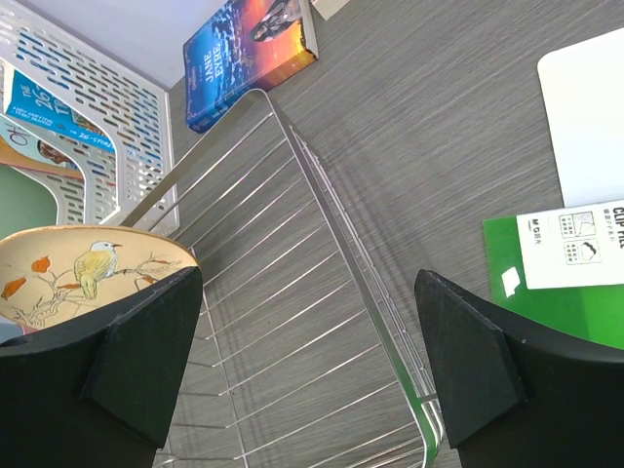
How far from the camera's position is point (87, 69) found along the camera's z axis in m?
0.51

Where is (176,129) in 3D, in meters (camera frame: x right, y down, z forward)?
(-0.210, -0.161, 0.586)

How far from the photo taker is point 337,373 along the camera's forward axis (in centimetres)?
34.2

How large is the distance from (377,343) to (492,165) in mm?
174

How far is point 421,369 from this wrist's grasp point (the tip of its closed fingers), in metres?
0.19

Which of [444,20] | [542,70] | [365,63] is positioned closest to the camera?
[542,70]

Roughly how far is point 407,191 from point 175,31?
434mm

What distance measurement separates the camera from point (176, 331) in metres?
0.12

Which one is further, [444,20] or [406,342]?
[444,20]

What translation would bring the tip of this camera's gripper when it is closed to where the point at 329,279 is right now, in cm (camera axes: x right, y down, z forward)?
(1.8, 2.6, 22.0)

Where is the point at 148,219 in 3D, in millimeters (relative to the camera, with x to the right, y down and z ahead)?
(-212, -18, 490)

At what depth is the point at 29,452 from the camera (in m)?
0.07

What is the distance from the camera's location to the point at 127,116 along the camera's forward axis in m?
0.53

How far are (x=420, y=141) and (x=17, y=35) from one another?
0.48 metres

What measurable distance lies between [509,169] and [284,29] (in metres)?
0.31

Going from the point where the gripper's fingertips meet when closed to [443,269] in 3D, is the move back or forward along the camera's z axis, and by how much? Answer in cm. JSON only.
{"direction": "forward", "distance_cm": 16.0}

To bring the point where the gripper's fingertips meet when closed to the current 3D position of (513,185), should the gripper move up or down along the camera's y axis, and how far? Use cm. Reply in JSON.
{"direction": "up", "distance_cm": 5.5}

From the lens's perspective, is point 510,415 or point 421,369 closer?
point 510,415

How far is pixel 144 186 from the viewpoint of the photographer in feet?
1.66

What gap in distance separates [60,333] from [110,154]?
579 millimetres

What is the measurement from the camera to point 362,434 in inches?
12.45

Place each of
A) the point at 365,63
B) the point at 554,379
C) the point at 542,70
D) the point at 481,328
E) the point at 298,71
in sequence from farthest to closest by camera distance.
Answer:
the point at 298,71
the point at 365,63
the point at 542,70
the point at 481,328
the point at 554,379

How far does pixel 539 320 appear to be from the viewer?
256 millimetres

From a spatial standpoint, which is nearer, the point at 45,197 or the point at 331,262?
the point at 331,262

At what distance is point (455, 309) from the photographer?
107 millimetres

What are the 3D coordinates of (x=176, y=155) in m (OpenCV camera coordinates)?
(-0.204, -0.117, 0.570)

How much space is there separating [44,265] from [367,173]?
326 millimetres
